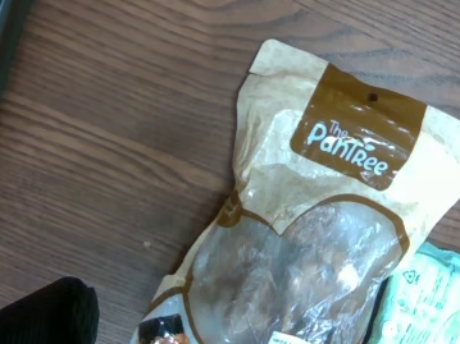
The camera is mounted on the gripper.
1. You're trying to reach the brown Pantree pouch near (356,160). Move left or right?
right
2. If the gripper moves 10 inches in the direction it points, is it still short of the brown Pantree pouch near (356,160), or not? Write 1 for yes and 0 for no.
0
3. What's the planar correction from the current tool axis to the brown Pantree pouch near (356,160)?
right by 1.5 inches and down by 1.6 inches
